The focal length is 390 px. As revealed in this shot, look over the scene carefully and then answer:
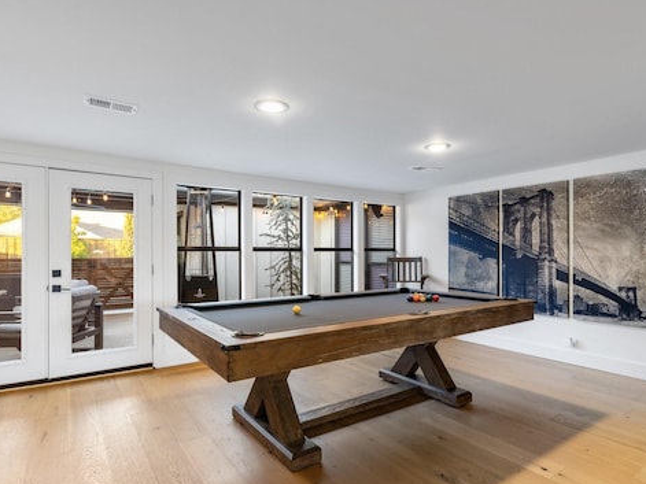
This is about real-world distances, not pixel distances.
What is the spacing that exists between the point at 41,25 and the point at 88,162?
8.04 ft

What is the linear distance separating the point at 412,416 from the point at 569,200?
10.2 feet

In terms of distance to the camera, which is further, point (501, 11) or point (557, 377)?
point (557, 377)

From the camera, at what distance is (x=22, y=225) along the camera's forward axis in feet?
12.2

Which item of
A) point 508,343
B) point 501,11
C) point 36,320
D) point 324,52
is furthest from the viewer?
point 508,343

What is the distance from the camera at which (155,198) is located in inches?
172

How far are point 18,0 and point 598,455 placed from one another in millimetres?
3800

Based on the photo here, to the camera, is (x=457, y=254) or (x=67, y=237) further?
(x=457, y=254)

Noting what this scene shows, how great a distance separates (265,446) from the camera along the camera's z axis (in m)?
2.53

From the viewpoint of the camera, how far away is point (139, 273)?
4245 mm

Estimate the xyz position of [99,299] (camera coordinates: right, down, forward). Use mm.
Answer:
(-2299, 602, 4090)

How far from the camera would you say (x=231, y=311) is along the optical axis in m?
3.08

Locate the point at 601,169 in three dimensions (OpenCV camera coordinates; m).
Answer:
(2.98, -0.77, 4.12)

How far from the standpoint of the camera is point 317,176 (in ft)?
16.8

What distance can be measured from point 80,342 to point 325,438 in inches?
111

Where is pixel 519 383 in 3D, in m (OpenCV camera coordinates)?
(1.91, 1.38, 3.69)

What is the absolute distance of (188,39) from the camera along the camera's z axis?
1.91 metres

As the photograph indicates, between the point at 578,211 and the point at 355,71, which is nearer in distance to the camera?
the point at 355,71

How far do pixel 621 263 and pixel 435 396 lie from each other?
8.06 feet

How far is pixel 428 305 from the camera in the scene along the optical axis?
3.30m

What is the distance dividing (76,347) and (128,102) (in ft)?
8.63

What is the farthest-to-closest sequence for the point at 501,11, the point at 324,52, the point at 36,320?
the point at 36,320
the point at 324,52
the point at 501,11

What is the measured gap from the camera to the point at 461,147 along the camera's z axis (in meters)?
3.74
